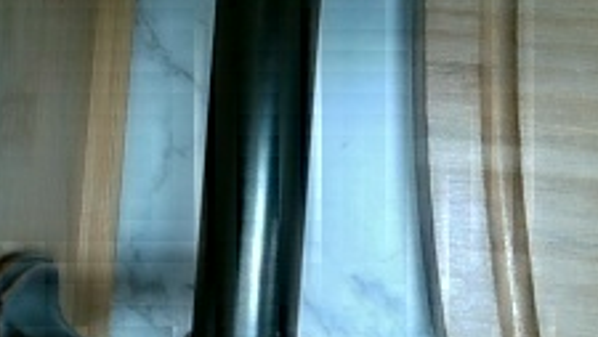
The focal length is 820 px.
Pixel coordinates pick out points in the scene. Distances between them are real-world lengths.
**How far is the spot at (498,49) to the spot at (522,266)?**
7.0 centimetres

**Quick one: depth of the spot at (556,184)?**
27.3 centimetres

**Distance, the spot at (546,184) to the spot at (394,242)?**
5.3 centimetres

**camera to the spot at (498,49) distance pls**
27.1 centimetres

